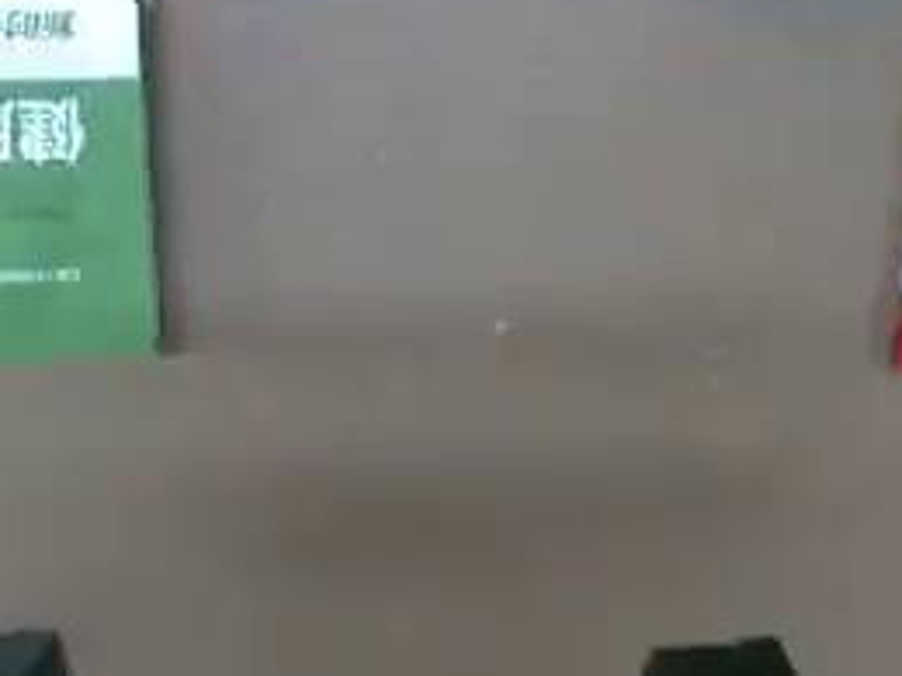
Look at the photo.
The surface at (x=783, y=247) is 0 mm above the tabletop.
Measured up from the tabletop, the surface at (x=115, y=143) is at 26 mm.
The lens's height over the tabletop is 579 mm.
